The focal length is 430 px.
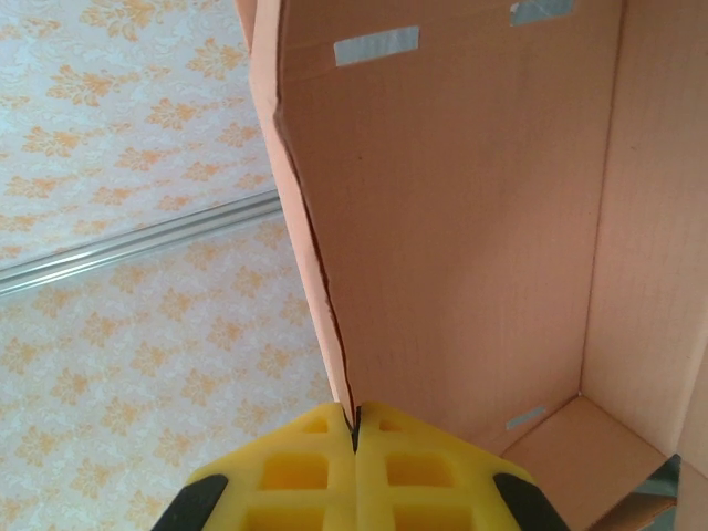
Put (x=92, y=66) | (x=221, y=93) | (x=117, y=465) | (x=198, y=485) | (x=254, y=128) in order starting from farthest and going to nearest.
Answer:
(x=117, y=465) > (x=254, y=128) > (x=221, y=93) > (x=92, y=66) > (x=198, y=485)

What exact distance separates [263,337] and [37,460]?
37.1 cm

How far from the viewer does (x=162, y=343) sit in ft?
2.293

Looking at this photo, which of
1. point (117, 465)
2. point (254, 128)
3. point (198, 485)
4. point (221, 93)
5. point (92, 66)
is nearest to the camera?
point (198, 485)

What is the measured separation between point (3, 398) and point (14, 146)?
437 mm

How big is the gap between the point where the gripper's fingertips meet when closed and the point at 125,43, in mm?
401

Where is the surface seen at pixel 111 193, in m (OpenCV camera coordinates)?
(-0.334, -0.093, 0.580)

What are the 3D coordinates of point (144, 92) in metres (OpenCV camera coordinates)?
(-0.212, -0.168, 0.425)

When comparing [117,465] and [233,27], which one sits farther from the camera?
[117,465]

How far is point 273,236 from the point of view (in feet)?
2.508

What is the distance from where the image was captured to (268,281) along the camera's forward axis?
2.445 feet

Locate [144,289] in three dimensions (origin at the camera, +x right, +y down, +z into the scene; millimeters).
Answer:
(-356, 45, 715)

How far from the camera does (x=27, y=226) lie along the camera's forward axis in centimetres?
58.3

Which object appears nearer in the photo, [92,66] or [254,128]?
[92,66]

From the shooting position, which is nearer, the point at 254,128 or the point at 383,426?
the point at 383,426

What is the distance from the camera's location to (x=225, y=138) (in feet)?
1.812

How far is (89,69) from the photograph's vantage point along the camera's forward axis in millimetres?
375

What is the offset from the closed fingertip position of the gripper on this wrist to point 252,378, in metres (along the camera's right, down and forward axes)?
(-0.173, 0.155, 0.610)

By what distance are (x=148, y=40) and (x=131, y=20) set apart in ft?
0.078

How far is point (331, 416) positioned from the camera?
0.083 m

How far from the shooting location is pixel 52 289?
0.696 meters

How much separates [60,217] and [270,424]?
431mm

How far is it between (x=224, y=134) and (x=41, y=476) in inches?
22.45

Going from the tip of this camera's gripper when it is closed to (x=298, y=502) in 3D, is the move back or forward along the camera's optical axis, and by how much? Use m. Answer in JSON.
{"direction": "back", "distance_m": 0.036}

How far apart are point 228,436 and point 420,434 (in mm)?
684

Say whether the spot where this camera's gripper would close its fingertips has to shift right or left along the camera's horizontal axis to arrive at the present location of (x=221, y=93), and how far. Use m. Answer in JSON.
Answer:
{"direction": "left", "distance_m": 0.148}

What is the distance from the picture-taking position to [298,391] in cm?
70.7
